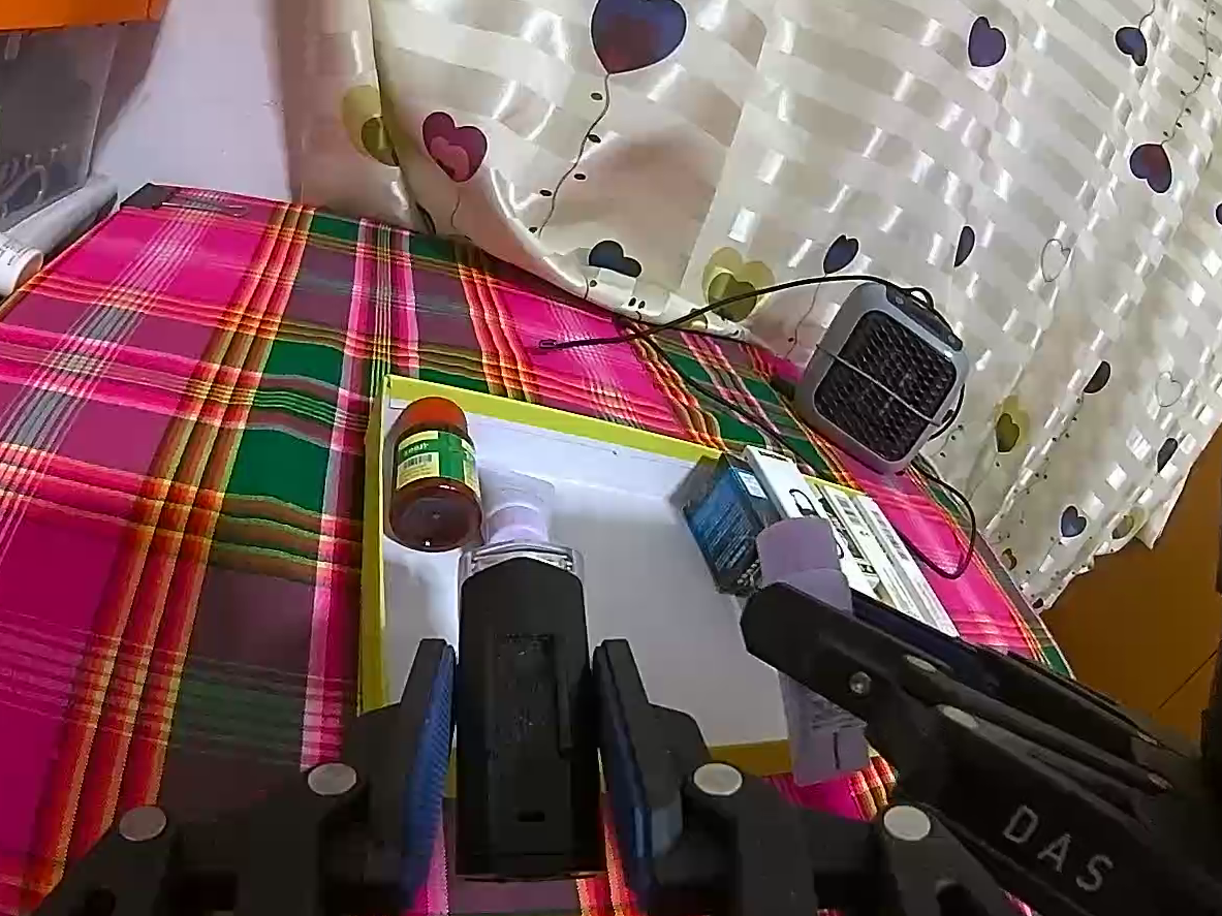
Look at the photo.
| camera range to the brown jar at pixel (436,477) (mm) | 203 |
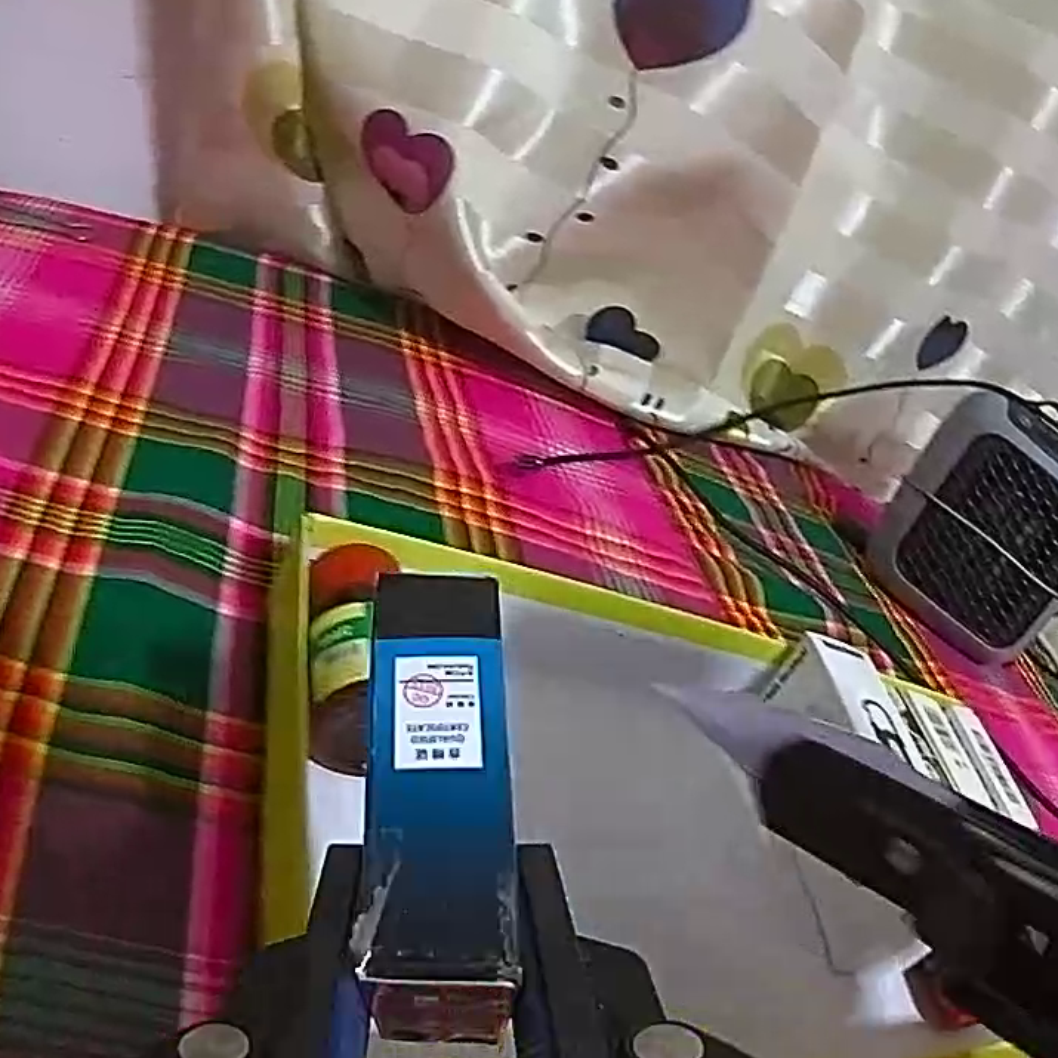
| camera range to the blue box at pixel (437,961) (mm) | 87 |
